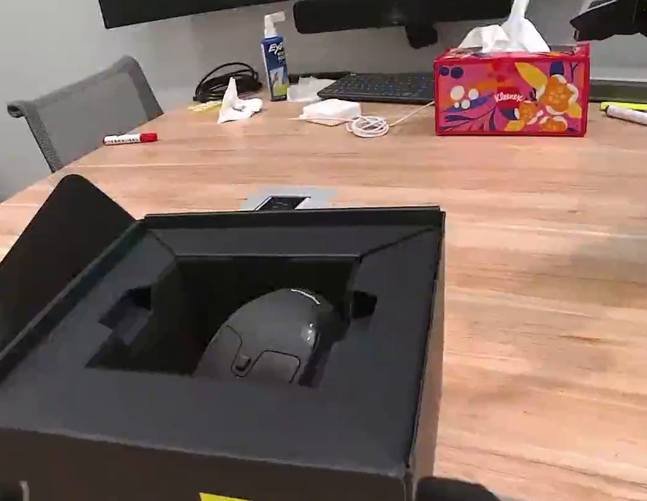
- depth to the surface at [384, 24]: 1.333 meters
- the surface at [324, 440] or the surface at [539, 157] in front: the surface at [324, 440]
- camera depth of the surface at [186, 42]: 1.691 meters
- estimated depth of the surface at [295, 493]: 0.212 meters
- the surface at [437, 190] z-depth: 0.824 meters
